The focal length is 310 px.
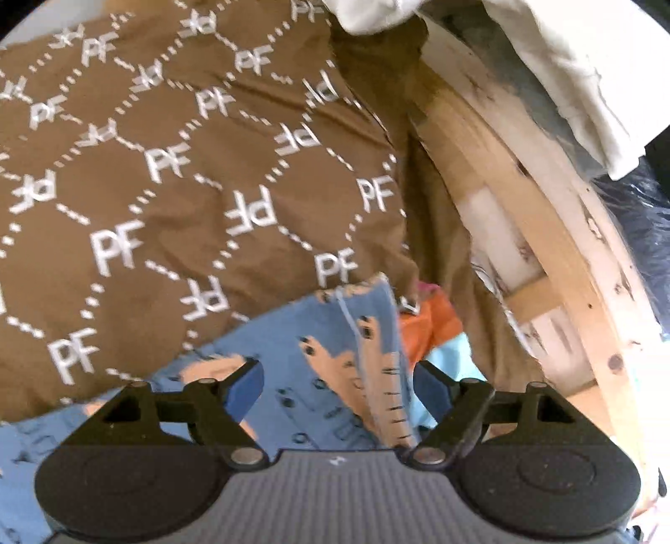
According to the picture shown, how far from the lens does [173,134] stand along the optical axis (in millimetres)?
178

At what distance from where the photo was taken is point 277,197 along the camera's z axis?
0.638 ft

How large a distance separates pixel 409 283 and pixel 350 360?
71 mm

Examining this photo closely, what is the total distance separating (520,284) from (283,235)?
13.19 inches

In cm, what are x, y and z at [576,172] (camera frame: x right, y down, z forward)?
(29.1, -14.6, 28.0)

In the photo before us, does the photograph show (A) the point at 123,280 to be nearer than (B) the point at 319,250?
Yes

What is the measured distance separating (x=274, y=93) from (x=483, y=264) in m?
0.345

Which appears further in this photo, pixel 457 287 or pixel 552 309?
pixel 552 309

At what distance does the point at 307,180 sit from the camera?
8.05 inches

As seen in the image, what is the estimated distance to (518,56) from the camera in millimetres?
227

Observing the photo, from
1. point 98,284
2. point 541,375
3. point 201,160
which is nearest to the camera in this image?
point 98,284

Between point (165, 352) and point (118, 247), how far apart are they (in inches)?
2.77

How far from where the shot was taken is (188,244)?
178mm

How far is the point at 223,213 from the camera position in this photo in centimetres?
18.5

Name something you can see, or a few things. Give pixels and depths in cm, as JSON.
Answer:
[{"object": "pants", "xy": [310, 368], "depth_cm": 20.6}, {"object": "brown cloth", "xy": [168, 176], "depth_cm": 17.1}]

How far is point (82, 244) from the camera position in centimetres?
12.8

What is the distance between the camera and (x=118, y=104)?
0.543ft

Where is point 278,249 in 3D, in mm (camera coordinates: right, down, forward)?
(-40, -27, 199)
